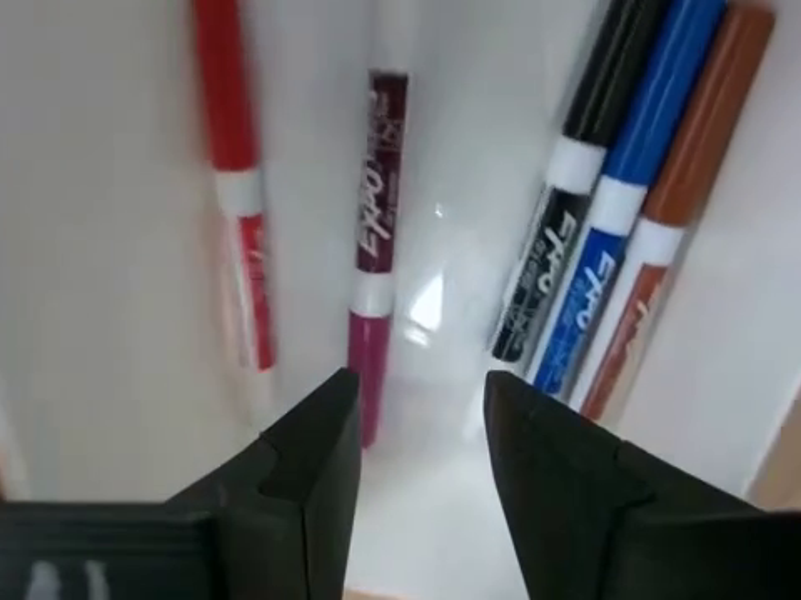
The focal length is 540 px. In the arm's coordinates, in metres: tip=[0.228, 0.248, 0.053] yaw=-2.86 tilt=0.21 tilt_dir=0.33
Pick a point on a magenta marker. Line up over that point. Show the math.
Magenta marker: pixel (389, 80)
Where the gripper would land: (455, 316)
Error right in the image ≈ -0.016 m
Error up in the image ≈ 0.062 m
Image right, in the arm's axes = (cos(yaw), sin(yaw)) = (cos(-2.86), sin(-2.86)) = (-0.961, -0.278)
Image up, in the arm's axes = (-sin(yaw), cos(yaw)) = (0.278, -0.961)
Move = error right * image right + error up * image up = -0.016 * (-0.961, -0.278) + 0.062 * (0.278, -0.961) = (0.033, -0.055) m
New position = tip + move = (0.228, 0.248) + (0.033, -0.055) = (0.261, 0.193) m
Length of the move = sqrt(0.033^2 + (-0.055)^2) = 0.064 m
Lined up already (within 0.02 m)? 0.064 >= 0.02, so no
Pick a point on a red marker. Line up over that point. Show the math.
Red marker: pixel (219, 39)
Where the gripper would land: (455, 316)
Error right in the image ≈ -0.053 m
Error up in the image ≈ 0.071 m
Image right, in the arm's axes = (cos(yaw), sin(yaw)) = (cos(-2.86), sin(-2.86)) = (-0.961, -0.278)
Image up, in the arm's axes = (-sin(yaw), cos(yaw)) = (0.278, -0.961)
Move = error right * image right + error up * image up = -0.053 * (-0.961, -0.278) + 0.071 * (0.278, -0.961) = (0.071, -0.053) m
New position = tip + move = (0.228, 0.248) + (0.071, -0.053) = (0.299, 0.195) m
Length of the move = sqrt(0.071^2 + (-0.053)^2) = 0.089 m
Lined up already (within 0.02 m)? 0.089 >= 0.02, so no
